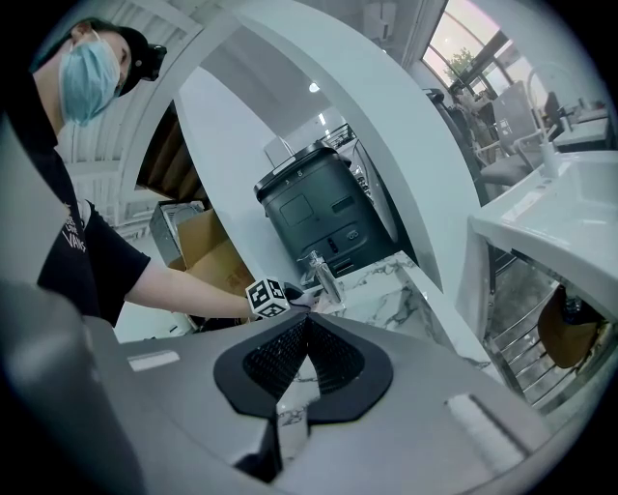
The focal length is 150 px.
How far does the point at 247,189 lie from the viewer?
3.347ft

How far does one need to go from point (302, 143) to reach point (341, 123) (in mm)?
1632

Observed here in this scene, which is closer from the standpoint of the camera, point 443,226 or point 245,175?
point 443,226

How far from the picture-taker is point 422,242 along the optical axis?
423mm

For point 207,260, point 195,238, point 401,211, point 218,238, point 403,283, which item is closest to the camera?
point 403,283

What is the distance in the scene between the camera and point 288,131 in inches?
186.76

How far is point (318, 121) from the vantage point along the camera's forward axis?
14.865 feet

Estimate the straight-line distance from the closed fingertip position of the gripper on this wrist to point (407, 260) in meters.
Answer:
0.335

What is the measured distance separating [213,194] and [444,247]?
1.101m

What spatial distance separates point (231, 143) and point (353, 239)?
51.30 inches

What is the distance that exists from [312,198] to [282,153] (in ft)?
4.312

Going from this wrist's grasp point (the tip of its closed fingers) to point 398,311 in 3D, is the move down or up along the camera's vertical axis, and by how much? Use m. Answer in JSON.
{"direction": "down", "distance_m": 0.125}

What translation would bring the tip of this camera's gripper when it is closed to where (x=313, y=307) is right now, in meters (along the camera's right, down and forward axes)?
(0.018, 0.148, 0.319)

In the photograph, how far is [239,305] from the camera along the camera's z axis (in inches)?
12.65

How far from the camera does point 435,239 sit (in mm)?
345

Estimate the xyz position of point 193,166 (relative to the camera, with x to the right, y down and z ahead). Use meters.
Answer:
(-1.531, -0.998, 1.495)

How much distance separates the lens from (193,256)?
665 millimetres

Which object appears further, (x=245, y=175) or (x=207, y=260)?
(x=245, y=175)

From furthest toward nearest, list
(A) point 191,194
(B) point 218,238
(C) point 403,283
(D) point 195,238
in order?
(A) point 191,194 > (B) point 218,238 > (D) point 195,238 > (C) point 403,283

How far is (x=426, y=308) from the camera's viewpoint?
0.677 ft

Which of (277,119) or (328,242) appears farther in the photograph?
(277,119)

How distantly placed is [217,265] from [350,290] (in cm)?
77.9

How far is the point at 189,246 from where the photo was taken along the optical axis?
62.5 centimetres

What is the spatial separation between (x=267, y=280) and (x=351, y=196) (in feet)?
1.831

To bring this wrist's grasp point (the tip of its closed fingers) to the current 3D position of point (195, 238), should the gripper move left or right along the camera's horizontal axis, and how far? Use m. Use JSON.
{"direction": "left", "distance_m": 0.605}

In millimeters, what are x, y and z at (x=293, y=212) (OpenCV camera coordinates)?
(-86, -157, 743)

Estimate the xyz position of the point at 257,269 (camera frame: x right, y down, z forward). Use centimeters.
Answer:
(-30.5, 15.6, 81.4)
